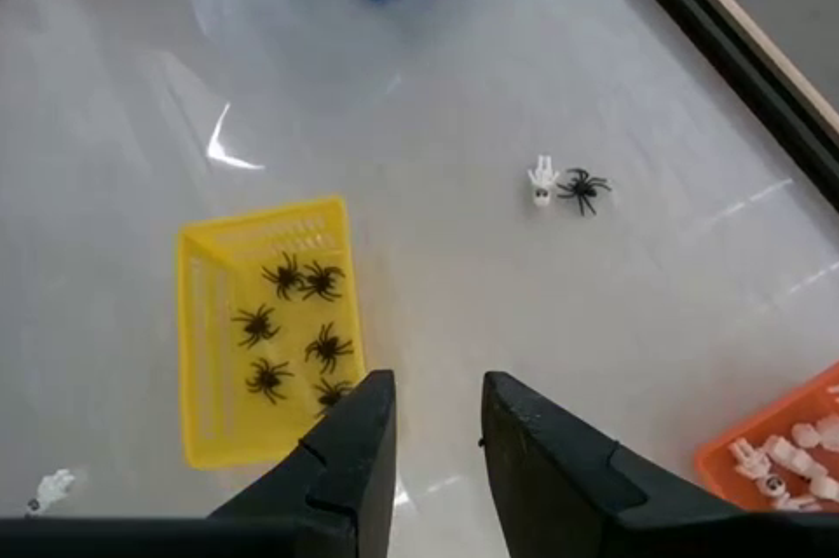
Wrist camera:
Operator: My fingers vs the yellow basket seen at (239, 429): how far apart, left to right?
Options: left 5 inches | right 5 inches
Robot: left 5 inches
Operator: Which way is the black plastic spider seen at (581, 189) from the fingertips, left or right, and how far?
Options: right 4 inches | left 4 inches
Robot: right 4 inches
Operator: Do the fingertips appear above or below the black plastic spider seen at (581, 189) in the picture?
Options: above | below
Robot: below
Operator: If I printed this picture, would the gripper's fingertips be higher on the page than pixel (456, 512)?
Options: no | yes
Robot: yes
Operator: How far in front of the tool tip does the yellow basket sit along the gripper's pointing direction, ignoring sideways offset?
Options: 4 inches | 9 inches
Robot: 9 inches
